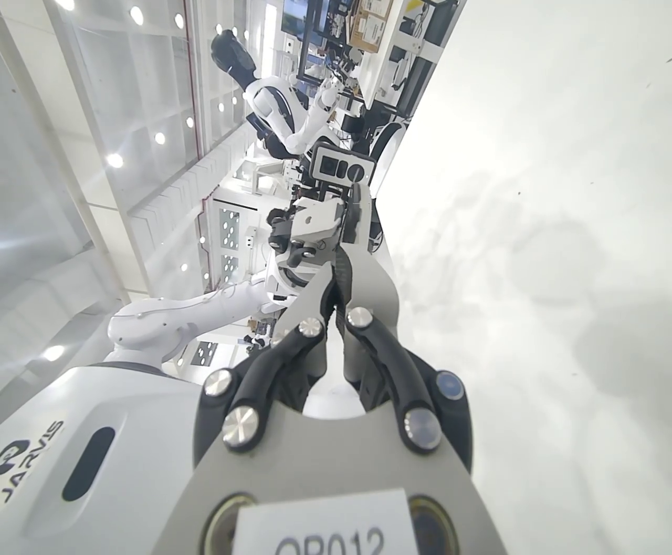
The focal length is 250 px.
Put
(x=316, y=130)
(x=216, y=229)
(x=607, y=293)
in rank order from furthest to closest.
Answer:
1. (x=216, y=229)
2. (x=316, y=130)
3. (x=607, y=293)

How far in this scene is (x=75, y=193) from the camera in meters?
3.48

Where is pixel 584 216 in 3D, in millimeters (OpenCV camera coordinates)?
(158, -31, 154)

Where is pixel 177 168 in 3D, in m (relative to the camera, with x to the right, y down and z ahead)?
(-3.395, -1.987, 4.861)

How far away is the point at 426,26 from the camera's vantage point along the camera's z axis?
5.659 ft

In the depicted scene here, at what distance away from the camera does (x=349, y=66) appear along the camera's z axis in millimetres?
1132

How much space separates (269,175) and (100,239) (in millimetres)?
3536

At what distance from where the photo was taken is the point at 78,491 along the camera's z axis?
260 millimetres

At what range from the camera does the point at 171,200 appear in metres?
4.63

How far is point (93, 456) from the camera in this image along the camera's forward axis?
0.930 ft

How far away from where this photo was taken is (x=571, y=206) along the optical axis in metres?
0.16

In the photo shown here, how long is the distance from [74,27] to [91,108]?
832mm

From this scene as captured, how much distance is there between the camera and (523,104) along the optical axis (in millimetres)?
215

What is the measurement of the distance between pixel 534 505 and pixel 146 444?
42.5cm

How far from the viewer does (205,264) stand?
5.98 m

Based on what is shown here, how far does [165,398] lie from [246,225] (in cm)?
598.2

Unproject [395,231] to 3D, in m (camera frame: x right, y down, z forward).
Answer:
(0.098, -0.058, 0.423)

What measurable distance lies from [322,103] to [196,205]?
509.8 centimetres

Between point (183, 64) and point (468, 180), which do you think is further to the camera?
point (183, 64)

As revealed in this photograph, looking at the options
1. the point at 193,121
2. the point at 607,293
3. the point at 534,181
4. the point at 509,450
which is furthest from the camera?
the point at 193,121

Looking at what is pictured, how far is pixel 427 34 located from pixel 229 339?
19.798ft

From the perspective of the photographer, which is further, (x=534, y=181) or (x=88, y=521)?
(x=88, y=521)

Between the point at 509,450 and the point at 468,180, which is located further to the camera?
the point at 468,180
